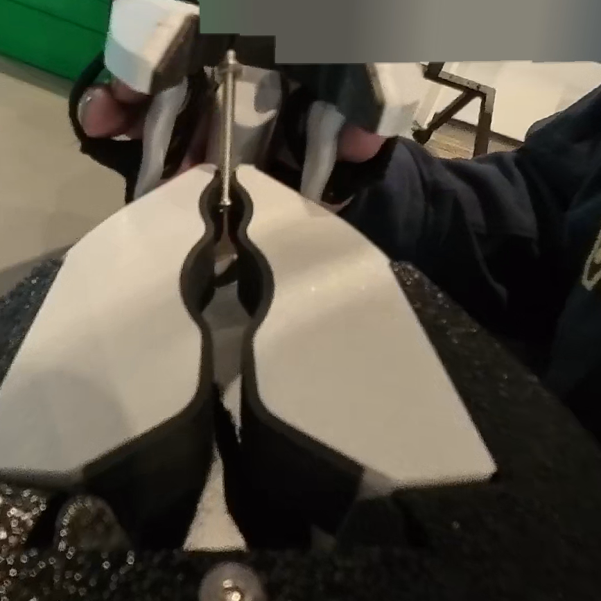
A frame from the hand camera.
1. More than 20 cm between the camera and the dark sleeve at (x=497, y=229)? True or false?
true
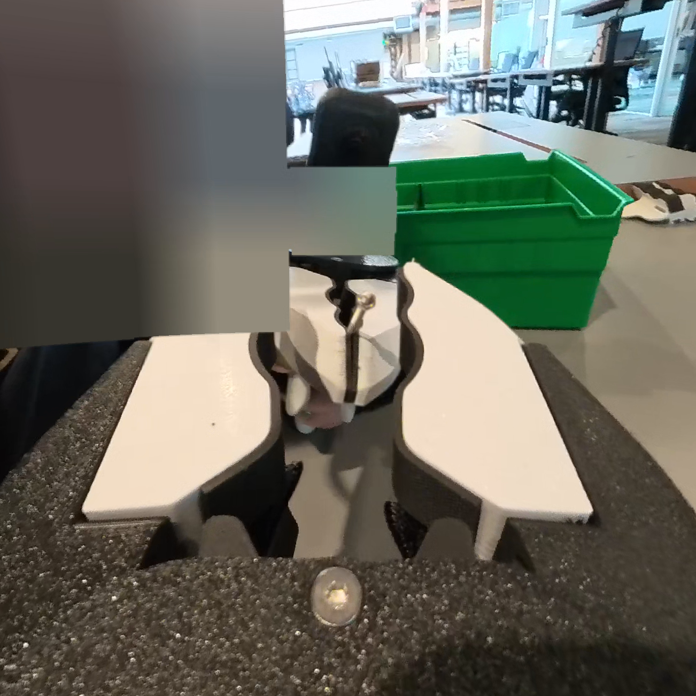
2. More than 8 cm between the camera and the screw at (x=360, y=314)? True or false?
true
